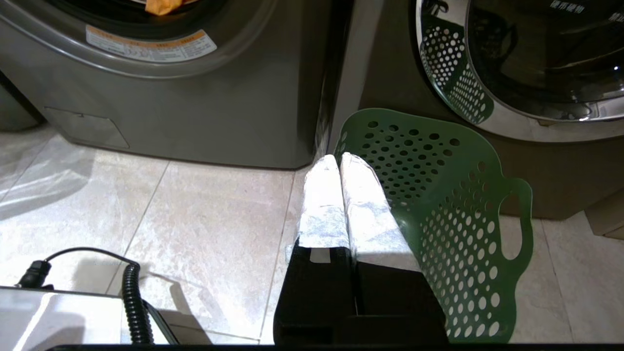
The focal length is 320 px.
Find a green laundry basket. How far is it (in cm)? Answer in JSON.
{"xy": [434, 161], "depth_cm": 63.8}
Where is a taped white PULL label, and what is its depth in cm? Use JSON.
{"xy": [178, 50], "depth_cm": 57.3}
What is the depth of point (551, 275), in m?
0.75
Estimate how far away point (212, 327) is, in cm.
62.5
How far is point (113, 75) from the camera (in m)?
0.60
